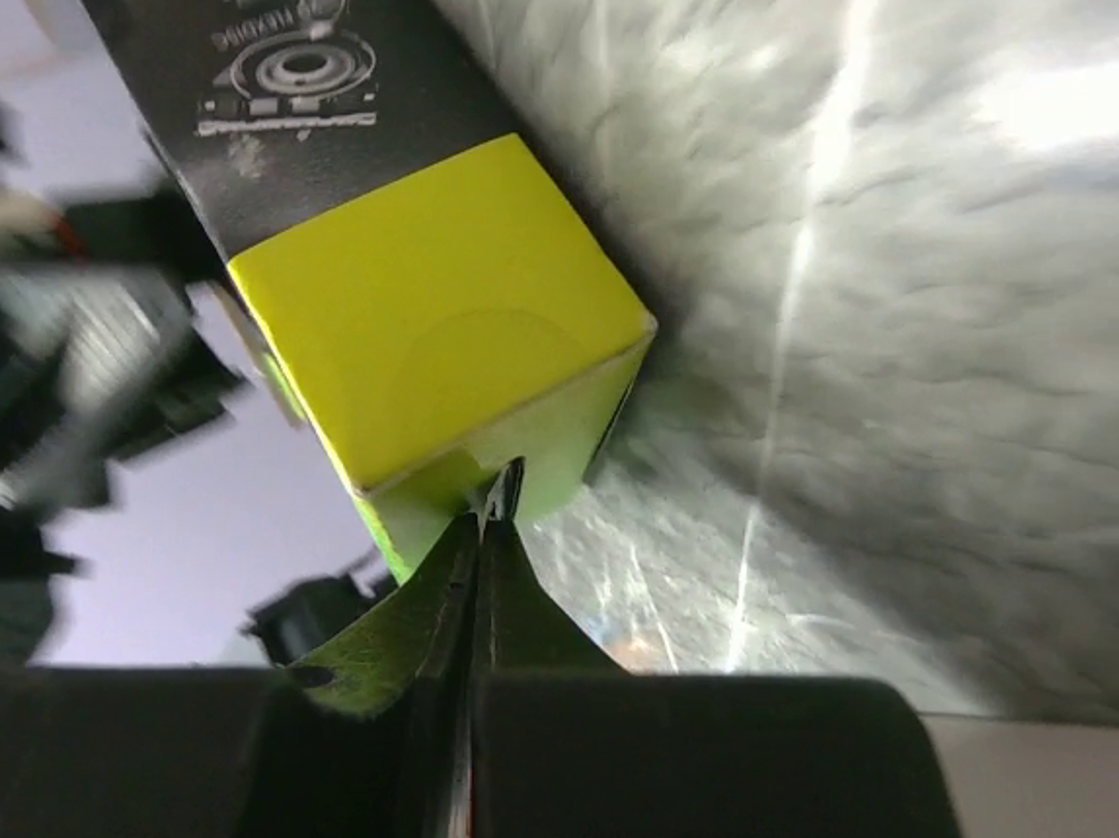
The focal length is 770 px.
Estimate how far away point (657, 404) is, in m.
0.146
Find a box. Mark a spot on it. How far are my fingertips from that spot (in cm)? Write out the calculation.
Where the fingertips would meet: at (482, 533), depth ≈ 14.9 cm
Box: at (449, 326), depth ≈ 11.9 cm
Ahead = object depth − fingertip depth = 11.9 − 14.9 = -3.0 cm
Right of the fingertips ≈ -0.4 cm
Down from the fingertips ≈ -3.6 cm
Distance = √(ahead² + right² + down²) = √((-3.0)² + (-0.4)² + (-3.6)²) = 4.7 cm
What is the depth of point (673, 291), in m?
0.120
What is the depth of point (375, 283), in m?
0.121
